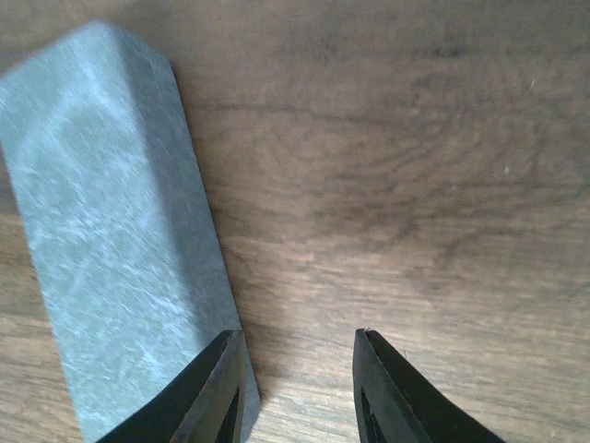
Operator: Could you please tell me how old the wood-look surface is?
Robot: I'm sorry, but the age of the surface can't be determined from this photo.
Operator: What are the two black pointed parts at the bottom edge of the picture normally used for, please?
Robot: They are gripper fingers, normally used for grasping and holding objects.
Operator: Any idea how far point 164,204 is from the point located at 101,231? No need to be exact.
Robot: 3 centimetres
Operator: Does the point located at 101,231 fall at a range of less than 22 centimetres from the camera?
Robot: Yes
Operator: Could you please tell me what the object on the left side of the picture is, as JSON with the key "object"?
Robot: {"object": "blue-grey rectangular block or box-like item"}
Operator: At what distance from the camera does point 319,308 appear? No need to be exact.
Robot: 14 centimetres
